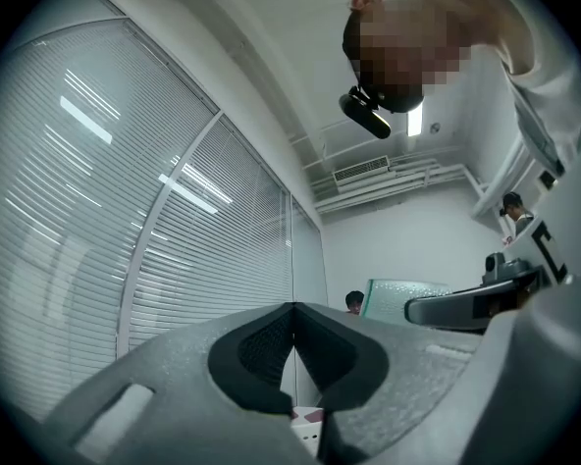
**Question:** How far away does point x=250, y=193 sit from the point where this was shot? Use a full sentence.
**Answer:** Looking through the camera, point x=250, y=193 is about 1.04 m away.

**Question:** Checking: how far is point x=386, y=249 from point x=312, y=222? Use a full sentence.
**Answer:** The real-world distance between point x=386, y=249 and point x=312, y=222 is approximately 1.26 m.

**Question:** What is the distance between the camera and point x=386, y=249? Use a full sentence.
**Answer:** From the viewpoint of this photo, point x=386, y=249 is 2.07 m away.

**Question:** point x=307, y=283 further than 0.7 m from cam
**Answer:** Yes.

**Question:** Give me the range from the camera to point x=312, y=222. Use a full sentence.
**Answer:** Point x=312, y=222 lies at roughly 2.23 m from the camera.

